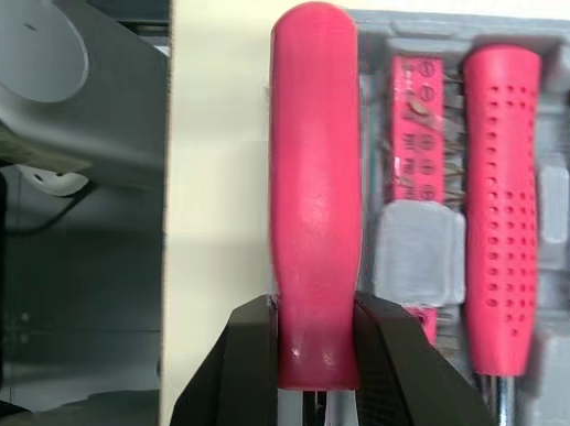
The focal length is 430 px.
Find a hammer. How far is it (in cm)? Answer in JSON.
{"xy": [498, 221], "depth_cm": 12.7}
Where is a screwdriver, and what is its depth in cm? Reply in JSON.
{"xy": [313, 198], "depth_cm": 8.8}
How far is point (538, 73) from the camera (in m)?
0.13
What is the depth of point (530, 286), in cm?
12.9
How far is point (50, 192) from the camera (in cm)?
77.6
